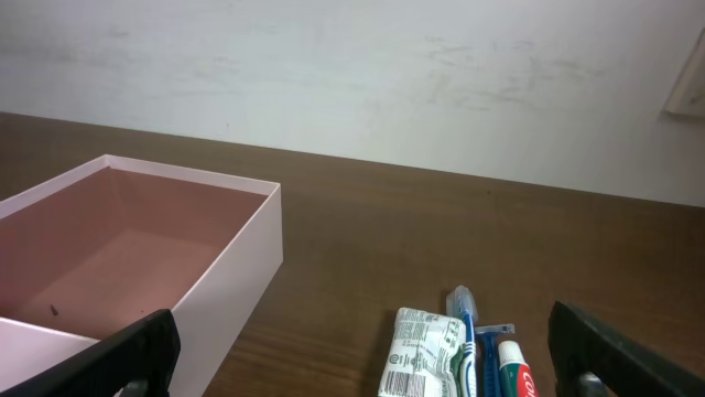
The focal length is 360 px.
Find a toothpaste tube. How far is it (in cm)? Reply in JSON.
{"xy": [514, 373], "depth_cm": 25.6}
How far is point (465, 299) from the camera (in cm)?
32.0
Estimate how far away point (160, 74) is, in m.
0.628
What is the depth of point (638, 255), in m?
0.441
